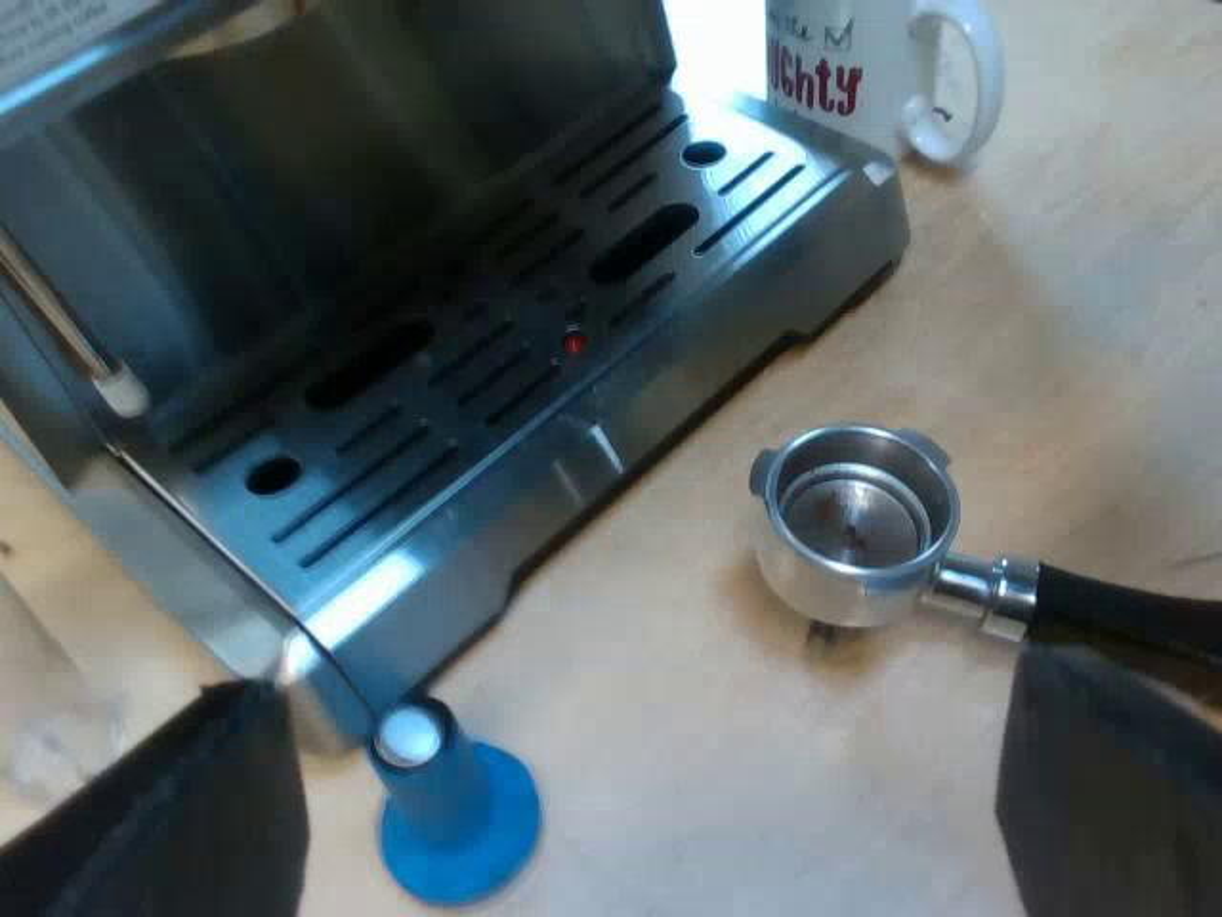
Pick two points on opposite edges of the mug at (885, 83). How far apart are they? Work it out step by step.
Physical span ~ 10.8 cm
Opposite edges: (768, 83), (1003, 83)
Apparent span = 1003 - 768 = 235 px
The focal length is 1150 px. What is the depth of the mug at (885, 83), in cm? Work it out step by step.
Distance = focal length * physical span / apparent span = 1150 * 10.8 / 235 = 52.9 cm
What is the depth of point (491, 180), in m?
0.482
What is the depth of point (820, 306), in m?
0.465
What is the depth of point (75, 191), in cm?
35.9
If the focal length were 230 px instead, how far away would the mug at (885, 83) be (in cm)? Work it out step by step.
Distance = focal length * physical span / apparent span = 230 * 10.8 / 235 = 10.6 cm
